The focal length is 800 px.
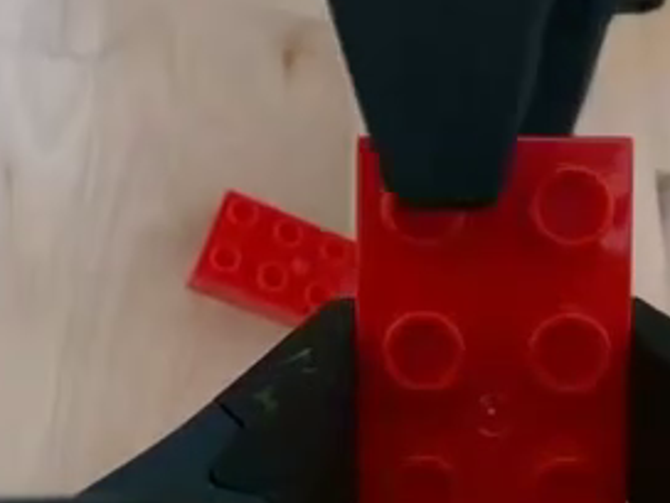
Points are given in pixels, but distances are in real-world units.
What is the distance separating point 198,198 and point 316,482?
215 millimetres

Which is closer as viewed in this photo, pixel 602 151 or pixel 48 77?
pixel 602 151

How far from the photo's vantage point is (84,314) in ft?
0.855

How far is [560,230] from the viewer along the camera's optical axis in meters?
0.089

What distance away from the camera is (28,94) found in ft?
0.901

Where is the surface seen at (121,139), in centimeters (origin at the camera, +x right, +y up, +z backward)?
(-7.2, 3.9, -27.9)

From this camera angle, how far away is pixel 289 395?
7.9 centimetres

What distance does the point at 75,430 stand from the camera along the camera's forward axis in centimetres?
25.1

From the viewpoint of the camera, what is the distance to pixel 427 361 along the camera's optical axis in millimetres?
93

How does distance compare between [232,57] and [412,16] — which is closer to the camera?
[412,16]

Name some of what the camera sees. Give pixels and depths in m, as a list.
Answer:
- red block (486, 400): 0.092 m

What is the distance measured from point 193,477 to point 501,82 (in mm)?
46

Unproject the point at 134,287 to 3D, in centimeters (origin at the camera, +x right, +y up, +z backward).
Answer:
(-6.5, -1.1, -26.7)

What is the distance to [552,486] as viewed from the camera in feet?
0.302

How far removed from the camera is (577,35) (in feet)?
0.417

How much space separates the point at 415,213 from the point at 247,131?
0.690 ft

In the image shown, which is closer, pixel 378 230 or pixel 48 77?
pixel 378 230
